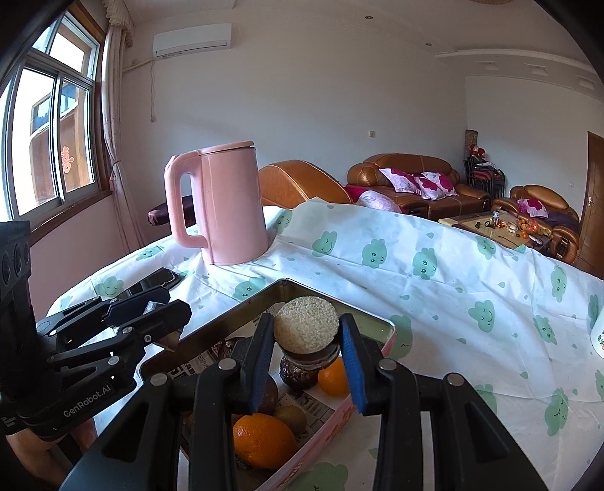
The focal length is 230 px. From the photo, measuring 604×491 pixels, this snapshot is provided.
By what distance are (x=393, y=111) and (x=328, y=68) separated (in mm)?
1081

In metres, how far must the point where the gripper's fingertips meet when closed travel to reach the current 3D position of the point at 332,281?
0.203

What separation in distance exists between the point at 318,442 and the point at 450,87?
4.811m

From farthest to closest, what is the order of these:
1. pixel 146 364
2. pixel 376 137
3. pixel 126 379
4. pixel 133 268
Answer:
pixel 376 137 > pixel 133 268 > pixel 146 364 > pixel 126 379

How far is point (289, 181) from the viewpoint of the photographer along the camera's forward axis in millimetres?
1333

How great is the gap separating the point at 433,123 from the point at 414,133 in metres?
0.545

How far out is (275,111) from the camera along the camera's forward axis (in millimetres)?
2052

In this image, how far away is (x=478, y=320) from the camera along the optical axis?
0.243 m

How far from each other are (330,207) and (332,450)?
0.425 metres

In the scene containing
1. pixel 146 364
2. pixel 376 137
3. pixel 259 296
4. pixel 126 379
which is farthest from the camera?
pixel 376 137

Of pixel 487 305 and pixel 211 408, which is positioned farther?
pixel 487 305

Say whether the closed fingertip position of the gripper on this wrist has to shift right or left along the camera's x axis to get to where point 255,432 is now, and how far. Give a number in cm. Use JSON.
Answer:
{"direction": "left", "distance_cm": 3.4}

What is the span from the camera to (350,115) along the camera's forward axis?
236.3cm

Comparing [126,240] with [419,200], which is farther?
[419,200]

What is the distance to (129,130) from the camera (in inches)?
57.87

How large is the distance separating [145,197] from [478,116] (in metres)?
5.403

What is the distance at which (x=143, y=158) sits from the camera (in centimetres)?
166.7

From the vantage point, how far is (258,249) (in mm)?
434

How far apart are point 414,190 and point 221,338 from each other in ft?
8.241

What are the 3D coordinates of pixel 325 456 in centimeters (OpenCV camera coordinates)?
(1.6, 15.2, 13.1)

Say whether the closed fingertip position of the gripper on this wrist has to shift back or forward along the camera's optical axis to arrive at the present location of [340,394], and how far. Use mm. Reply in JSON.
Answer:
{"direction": "forward", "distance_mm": 44}

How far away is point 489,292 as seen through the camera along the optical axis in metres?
0.275

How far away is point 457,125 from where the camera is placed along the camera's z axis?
3.005 m

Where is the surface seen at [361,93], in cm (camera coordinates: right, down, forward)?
(70.9, -207.5, 227.5)

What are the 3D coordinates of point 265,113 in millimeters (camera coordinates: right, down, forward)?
(-401, -1514, 2023)

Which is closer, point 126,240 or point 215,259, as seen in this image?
point 215,259

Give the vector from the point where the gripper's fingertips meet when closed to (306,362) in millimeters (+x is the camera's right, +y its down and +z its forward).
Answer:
(0, 16, -19)
